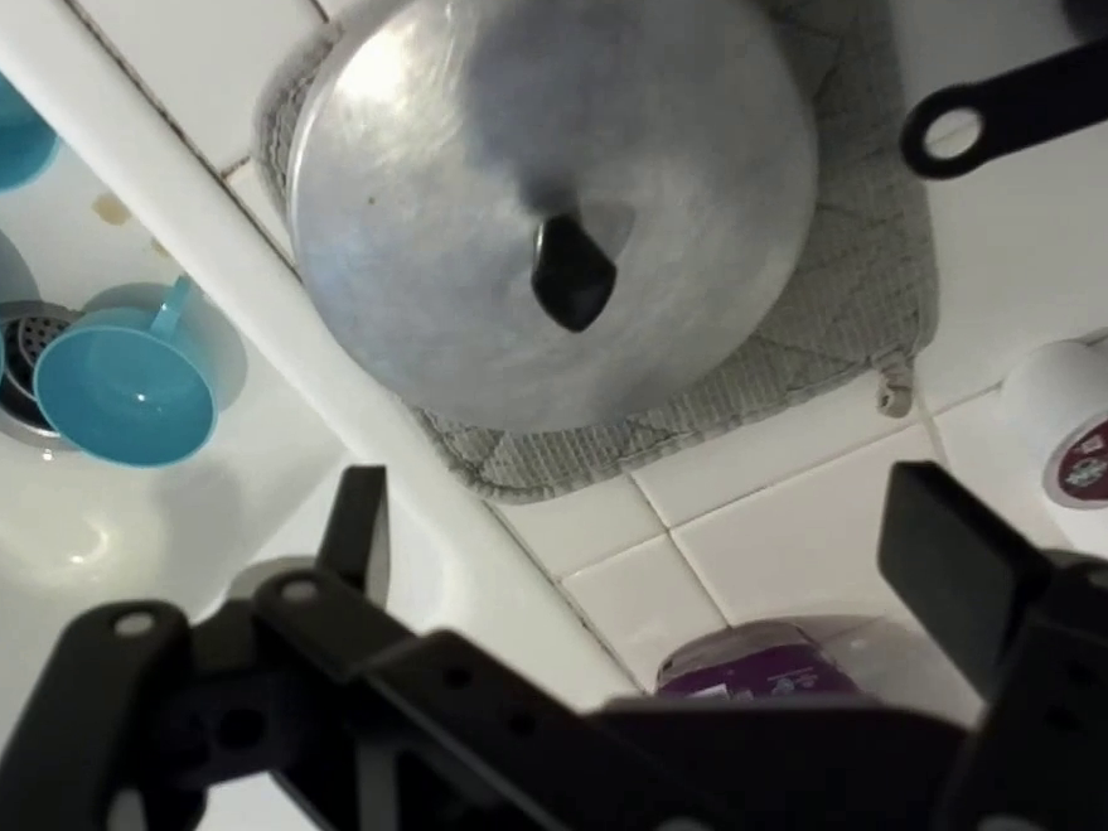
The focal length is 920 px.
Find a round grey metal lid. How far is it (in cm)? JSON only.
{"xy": [555, 148], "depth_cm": 24.4}
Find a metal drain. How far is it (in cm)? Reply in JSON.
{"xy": [34, 322], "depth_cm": 53.3}
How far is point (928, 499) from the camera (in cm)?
14.4
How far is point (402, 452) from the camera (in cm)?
34.7
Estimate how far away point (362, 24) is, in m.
0.238
